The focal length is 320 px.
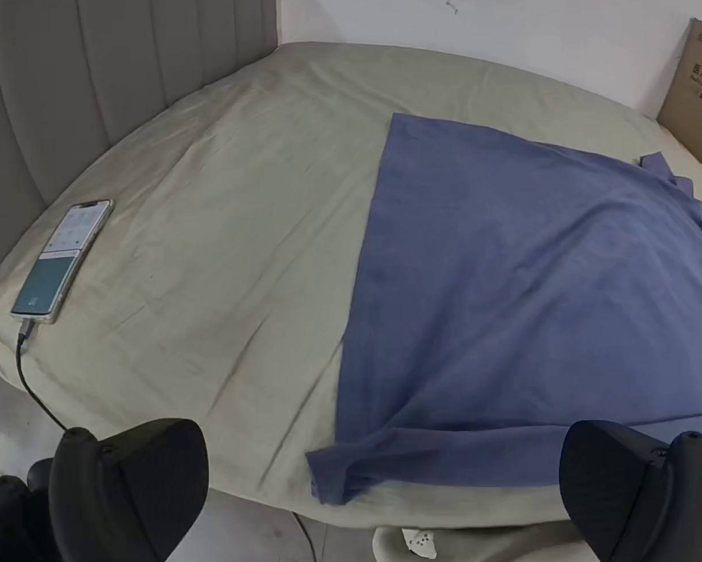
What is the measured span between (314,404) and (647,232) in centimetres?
42.0

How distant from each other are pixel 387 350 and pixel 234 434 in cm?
11.0

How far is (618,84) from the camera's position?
0.751 m

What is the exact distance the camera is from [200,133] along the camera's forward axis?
0.424 metres

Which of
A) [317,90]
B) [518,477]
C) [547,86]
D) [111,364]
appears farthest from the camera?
[547,86]

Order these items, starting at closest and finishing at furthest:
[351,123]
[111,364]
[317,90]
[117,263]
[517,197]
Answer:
1. [111,364]
2. [117,263]
3. [517,197]
4. [351,123]
5. [317,90]

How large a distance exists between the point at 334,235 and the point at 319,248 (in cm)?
2.1

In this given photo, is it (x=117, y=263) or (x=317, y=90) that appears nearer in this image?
(x=117, y=263)

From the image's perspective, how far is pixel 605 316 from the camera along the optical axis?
0.214 m

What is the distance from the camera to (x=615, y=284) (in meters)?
0.234

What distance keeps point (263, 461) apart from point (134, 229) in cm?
26.1

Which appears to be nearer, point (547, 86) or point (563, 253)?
point (563, 253)

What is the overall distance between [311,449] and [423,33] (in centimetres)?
117.0

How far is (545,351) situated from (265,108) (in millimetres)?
514

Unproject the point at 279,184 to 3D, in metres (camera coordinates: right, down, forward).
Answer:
(-0.078, -0.102, 0.332)

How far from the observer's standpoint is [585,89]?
816 mm

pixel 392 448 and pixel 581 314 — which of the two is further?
pixel 581 314

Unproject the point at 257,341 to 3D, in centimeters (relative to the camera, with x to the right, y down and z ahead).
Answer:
(-6.4, 4.1, 21.4)

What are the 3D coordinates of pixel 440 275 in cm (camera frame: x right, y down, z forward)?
(7.0, -0.5, 24.8)

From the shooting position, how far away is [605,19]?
1.969ft

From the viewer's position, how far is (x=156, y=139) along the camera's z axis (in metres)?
0.425

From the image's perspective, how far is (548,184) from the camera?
339 mm

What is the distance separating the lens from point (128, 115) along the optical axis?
441mm
